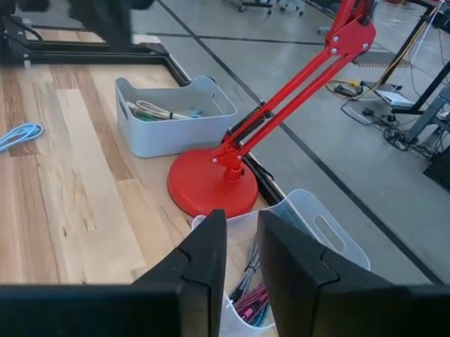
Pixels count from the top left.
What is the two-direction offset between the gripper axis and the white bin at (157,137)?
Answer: 4.0 in to the left, then 2.7 in down
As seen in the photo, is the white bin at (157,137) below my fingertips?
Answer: no
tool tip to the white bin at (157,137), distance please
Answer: roughly 16.0 in
